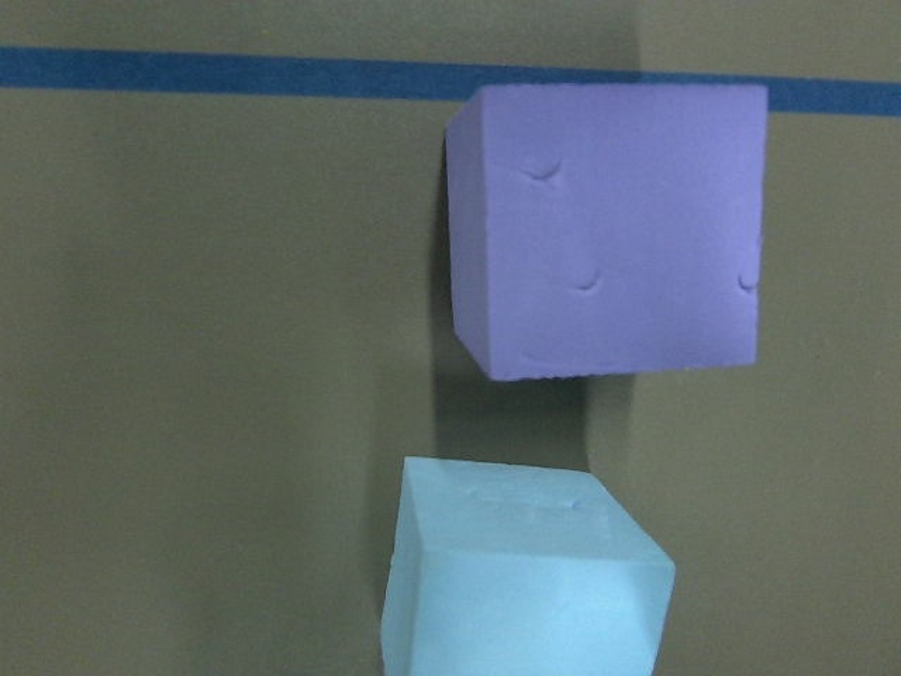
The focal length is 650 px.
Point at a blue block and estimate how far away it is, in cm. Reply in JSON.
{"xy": [521, 578], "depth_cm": 13.3}
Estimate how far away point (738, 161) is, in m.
0.136
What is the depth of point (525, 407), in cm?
20.4
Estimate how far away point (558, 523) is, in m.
0.155
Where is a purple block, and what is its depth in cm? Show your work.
Position in the image: (608, 226)
Opposite edges: (606, 85), (609, 373)
Span in pixels = √((609 − 606)² + (373 − 85)²) = 288 px
Actual span ≈ 5.9 cm
Distance = focal length × actual span / span in pixels = 650 × 5.9 / 288 = 13.3 cm
